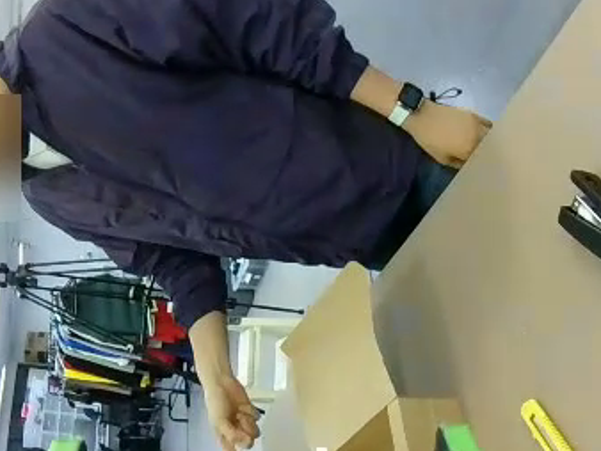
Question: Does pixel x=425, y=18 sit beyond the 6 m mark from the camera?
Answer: No

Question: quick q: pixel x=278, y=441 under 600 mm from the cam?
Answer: No

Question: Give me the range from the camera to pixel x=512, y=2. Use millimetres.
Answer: That's 2065 mm.

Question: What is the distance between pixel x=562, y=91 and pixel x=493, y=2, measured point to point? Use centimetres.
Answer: Approximately 174.0 cm.

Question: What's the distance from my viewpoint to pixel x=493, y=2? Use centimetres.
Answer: That's 217.4 cm.

